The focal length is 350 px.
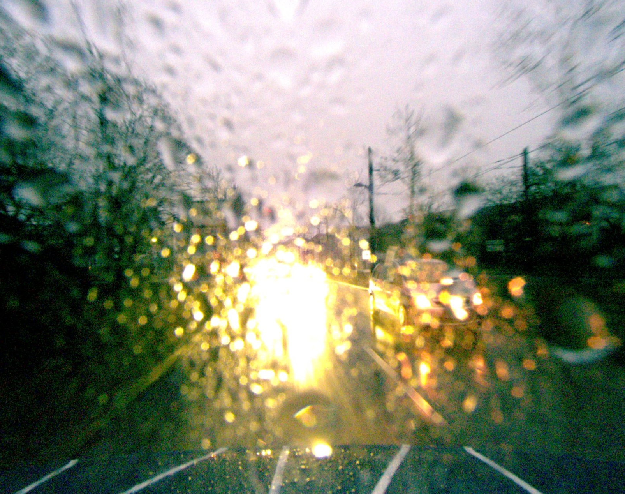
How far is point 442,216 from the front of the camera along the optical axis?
3759 cm

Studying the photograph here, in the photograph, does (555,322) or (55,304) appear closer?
(55,304)

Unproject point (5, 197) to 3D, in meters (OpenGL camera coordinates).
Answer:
(-6.02, 0.97, -6.55)

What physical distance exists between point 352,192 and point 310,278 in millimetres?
9807

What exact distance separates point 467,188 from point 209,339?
27.0 m

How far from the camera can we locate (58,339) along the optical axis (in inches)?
212

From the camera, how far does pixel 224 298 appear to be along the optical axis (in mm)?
15101

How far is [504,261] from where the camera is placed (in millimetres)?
43426

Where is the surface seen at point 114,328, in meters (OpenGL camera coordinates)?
(-4.33, -1.76, -7.30)

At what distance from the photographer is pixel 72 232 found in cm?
4375

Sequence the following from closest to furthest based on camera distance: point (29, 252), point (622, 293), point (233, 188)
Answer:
point (29, 252) → point (622, 293) → point (233, 188)

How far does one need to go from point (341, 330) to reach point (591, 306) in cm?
836

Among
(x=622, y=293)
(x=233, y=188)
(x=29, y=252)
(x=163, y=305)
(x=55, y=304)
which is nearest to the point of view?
(x=55, y=304)

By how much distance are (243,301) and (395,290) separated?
30.0 ft

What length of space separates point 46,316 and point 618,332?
1127cm

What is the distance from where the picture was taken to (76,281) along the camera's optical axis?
9.69 meters

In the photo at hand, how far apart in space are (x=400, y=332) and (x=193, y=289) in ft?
52.5

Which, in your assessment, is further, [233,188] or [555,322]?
[233,188]

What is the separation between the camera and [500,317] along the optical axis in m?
9.10

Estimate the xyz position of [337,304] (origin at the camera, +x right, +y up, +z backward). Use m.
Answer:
(0.90, -2.31, -14.08)

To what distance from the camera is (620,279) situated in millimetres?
25809

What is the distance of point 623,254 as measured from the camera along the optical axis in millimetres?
30432

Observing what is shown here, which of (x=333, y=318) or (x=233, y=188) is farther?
(x=233, y=188)
